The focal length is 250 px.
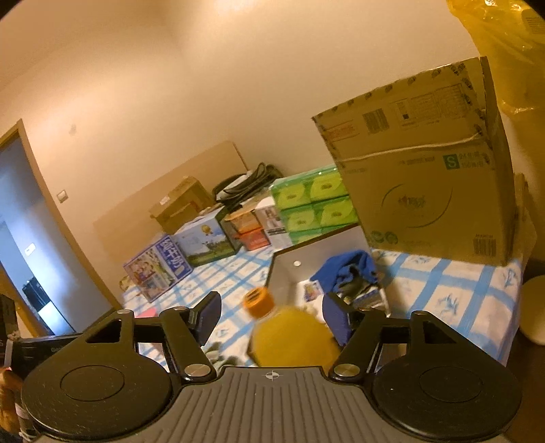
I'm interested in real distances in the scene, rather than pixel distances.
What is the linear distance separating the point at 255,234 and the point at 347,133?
63.8 centimetres

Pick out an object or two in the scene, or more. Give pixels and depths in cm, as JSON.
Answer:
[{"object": "orange juice bottle", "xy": [292, 337], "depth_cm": 24.5}, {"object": "box", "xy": [290, 252], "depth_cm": 68.5}]

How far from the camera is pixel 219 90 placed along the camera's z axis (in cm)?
174.7

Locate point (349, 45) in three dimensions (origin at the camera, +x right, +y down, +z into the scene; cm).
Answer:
(33.6, -81.1, 83.3)

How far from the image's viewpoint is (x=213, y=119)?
2.020 metres

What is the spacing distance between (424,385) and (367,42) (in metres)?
1.144

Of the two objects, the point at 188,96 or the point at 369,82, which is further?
the point at 188,96

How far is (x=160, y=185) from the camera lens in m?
1.825

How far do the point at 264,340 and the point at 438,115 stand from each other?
43.2 cm

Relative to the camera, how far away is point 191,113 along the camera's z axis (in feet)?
6.312

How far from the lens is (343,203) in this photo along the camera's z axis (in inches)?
27.42

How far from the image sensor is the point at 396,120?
1.317 feet

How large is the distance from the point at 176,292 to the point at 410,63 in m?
1.377

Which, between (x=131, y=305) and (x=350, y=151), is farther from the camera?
(x=131, y=305)

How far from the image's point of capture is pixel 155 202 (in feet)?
5.969

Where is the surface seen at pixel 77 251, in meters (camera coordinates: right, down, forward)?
(-1.528, 0.130, 1.581)

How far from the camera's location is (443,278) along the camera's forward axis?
449 mm
